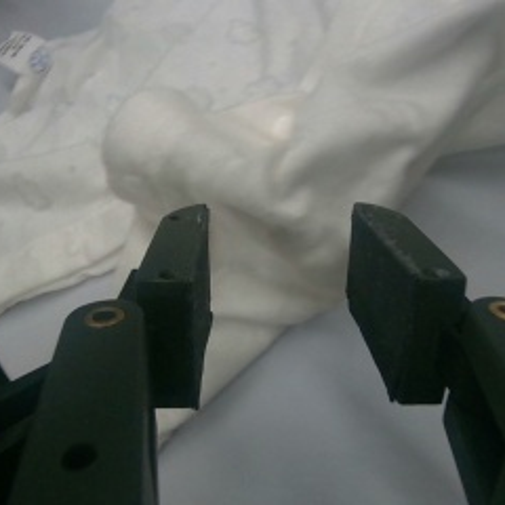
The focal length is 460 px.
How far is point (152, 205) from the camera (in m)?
0.14
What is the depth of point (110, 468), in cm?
4.7
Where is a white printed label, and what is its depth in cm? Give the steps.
Position in the image: (24, 55)
Endpoints: (15, 71), (33, 35)
Span in pixels = sqrt((33 - 15)^2 + (71 - 35)^2) = 40 px
Physical span ≈ 2.0 cm
Depth = focal length * physical span / span in pixels = 460 * 2.0 / 40 = 23.0 cm
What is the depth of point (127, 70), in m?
0.21
